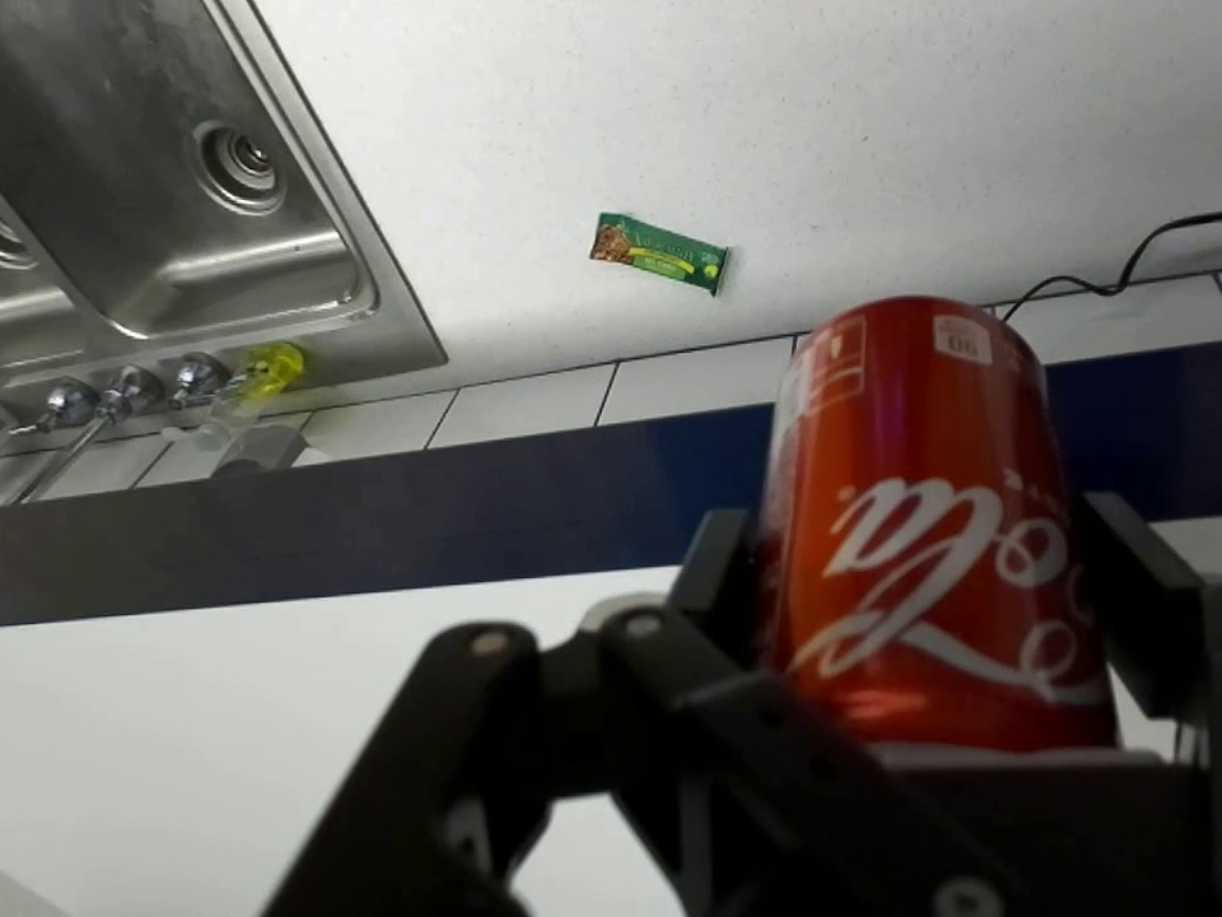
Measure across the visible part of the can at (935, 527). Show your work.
Real size: about 5.1 cm
Edges: (760, 539), (1072, 519)
Size in pixels = sqrt((1072 - 760)^2 + (539 - 519)^2) = 313 px
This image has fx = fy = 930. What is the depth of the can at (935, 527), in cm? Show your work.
Distance from the camera = focal length * real size / size in pixels = 930 * 5.1 / 313 = 15.2 cm
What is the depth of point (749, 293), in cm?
95.3
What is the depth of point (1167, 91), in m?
0.778
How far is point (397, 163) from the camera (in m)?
0.908
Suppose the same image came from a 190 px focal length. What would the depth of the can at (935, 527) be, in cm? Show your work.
Distance from the camera = focal length * real size / size in pixels = 190 * 5.1 / 313 = 3.1 cm
